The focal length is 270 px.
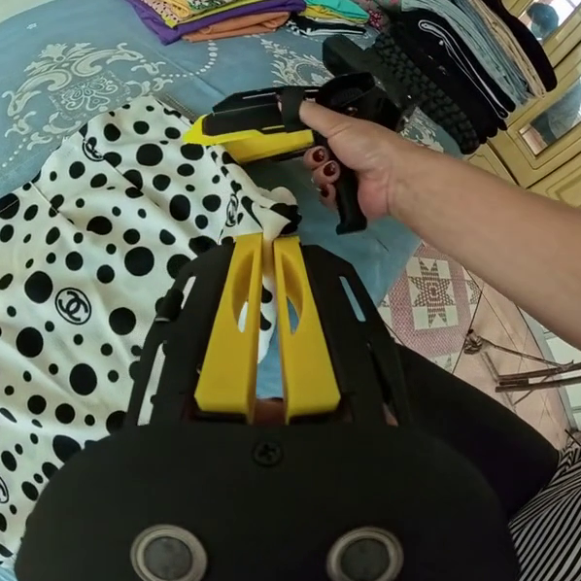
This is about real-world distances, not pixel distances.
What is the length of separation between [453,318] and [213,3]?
4.999 feet

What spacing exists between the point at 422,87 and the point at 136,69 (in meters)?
0.69

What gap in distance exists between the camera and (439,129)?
22.70 inches

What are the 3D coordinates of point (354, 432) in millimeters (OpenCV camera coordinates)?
(15, 32, 57)

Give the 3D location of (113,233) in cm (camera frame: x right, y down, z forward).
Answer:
(-18.8, -5.5, 24.6)

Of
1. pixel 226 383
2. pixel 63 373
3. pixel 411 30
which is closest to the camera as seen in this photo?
pixel 226 383

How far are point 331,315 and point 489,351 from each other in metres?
1.74

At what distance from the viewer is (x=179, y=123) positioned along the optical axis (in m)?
0.29

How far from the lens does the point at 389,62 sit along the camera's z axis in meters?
0.55

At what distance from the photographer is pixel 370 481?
49mm

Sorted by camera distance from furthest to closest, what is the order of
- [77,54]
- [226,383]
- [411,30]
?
[411,30]
[77,54]
[226,383]

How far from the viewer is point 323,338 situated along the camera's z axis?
0.269ft

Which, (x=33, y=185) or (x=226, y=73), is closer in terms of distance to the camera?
(x=33, y=185)

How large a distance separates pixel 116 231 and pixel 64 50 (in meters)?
0.44

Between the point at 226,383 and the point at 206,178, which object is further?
the point at 206,178

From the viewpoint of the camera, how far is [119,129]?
248 millimetres

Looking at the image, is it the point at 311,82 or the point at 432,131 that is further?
the point at 432,131

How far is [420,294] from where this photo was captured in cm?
120.1

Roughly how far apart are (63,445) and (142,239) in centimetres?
22.7

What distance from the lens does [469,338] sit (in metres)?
1.28

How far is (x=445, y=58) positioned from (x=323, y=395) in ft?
2.75

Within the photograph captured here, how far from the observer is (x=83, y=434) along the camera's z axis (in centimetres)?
18.9

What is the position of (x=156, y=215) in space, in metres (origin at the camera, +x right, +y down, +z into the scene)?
(-0.142, -0.077, 0.258)
